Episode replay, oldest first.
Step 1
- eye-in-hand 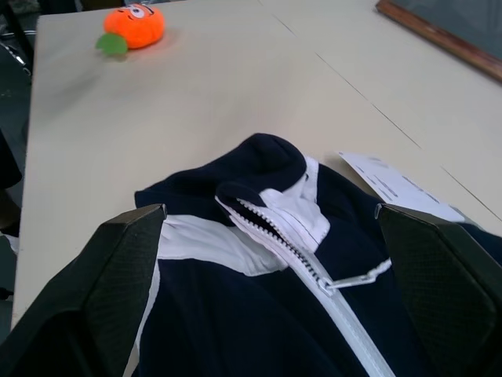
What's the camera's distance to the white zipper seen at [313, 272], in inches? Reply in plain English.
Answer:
7.4 inches, roughly.
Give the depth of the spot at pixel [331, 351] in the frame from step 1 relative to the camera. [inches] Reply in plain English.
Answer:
Depth: 6.4 inches.
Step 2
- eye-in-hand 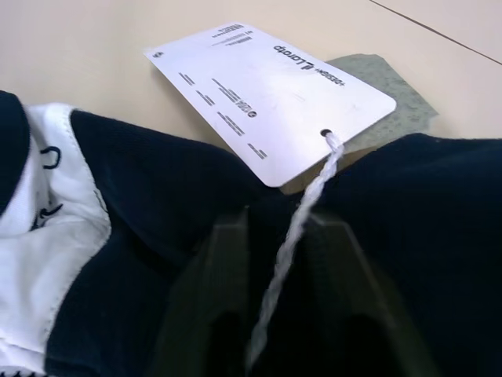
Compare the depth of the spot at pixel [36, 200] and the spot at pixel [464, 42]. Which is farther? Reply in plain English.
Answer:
The spot at pixel [464, 42].
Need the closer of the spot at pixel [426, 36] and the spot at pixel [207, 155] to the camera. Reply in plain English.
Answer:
It's the spot at pixel [207, 155].
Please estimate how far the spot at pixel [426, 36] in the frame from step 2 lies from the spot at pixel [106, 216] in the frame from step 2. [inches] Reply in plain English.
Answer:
Roughly 7.2 inches in a straight line.
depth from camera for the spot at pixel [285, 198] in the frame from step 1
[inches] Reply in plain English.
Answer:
The spot at pixel [285, 198] in the frame from step 1 sits about 8.6 inches away.
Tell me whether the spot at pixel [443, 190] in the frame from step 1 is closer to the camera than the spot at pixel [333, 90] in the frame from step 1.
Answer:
Yes
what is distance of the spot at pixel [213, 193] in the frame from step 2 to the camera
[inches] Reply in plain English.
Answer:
The spot at pixel [213, 193] in the frame from step 2 sits about 3.8 inches away.
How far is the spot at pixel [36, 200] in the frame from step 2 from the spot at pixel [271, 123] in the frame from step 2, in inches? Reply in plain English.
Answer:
I get 3.2 inches.
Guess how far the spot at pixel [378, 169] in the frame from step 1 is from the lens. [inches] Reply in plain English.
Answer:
Estimated at 12.0 inches.
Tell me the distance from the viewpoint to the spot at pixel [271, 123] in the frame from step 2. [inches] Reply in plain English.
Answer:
Depth: 4.5 inches.
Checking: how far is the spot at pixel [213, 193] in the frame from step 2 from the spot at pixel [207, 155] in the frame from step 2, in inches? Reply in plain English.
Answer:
About 0.6 inches.
